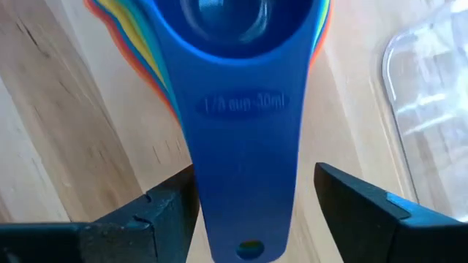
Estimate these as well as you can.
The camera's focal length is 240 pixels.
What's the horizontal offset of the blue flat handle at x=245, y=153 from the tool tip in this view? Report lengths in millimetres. Roughly 8 mm to the left.
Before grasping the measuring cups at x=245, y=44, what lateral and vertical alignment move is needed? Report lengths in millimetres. You'd go 8 mm to the left and 56 mm up.
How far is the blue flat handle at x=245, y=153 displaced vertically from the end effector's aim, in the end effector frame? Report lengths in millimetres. Moving 23 mm up aligns it.
